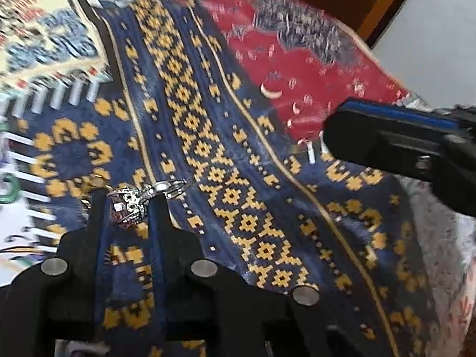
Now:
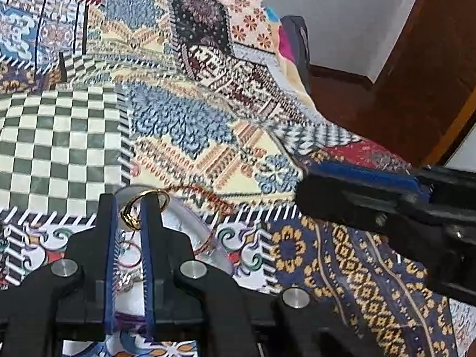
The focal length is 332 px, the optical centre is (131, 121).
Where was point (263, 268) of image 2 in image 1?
[24, 198]
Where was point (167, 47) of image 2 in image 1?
out of view
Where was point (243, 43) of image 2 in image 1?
out of view
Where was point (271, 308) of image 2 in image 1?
on the gripper
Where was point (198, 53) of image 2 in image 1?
out of view
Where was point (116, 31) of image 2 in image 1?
out of view
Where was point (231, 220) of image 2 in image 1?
out of view
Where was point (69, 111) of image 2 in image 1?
out of view
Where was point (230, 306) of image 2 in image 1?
on the gripper
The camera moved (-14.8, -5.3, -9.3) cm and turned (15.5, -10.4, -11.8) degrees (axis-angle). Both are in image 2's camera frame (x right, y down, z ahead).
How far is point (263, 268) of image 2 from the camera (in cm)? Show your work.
In image 1: (24, 198)
Lens distortion: too large to triangulate
Estimated depth ≈ 24.4 cm
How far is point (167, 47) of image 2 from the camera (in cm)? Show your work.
In image 1: out of view, so can't triangulate
Estimated depth ≈ 61.1 cm
